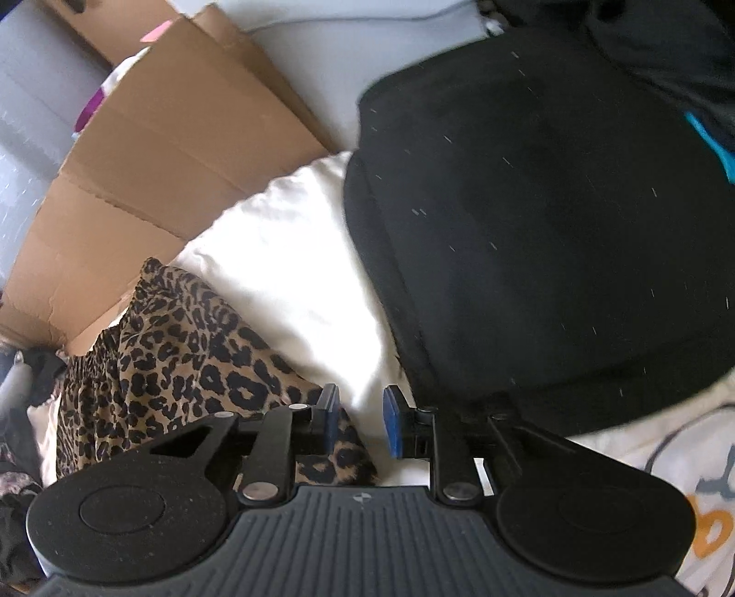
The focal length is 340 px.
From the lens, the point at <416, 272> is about 171 millimeters away.
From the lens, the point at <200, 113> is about 235 millimeters away.
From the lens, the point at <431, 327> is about 159 millimeters away.
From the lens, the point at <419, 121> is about 198 millimeters away.
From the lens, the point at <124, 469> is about 52 millimeters away.
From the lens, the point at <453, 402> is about 146 millimeters away.
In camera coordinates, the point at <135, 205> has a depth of 312 millimeters.
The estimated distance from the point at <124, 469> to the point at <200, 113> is 287 millimeters.
